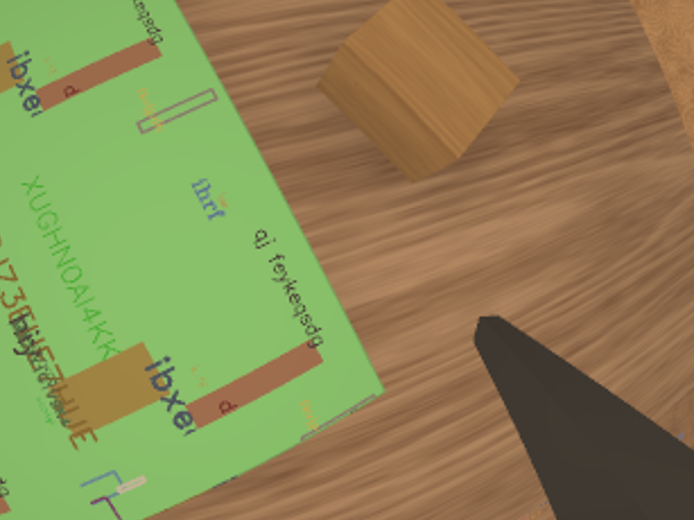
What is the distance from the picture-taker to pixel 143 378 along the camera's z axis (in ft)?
0.429

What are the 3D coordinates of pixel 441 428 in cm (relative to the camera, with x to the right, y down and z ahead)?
(4.4, 7.4, 21.6)

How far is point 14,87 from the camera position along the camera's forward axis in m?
0.124

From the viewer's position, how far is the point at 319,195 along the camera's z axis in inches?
8.16

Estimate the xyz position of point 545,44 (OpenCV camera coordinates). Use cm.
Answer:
(11.7, -11.5, 25.7)

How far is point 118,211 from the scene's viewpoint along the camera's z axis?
0.132 m

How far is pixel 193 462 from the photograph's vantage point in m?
0.133

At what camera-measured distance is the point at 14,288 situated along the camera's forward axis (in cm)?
12.1

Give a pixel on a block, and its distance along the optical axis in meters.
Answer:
(417,82), 0.179 meters

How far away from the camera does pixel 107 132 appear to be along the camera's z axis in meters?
0.133

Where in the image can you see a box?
[68, 247]

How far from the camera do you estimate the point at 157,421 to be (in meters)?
0.131
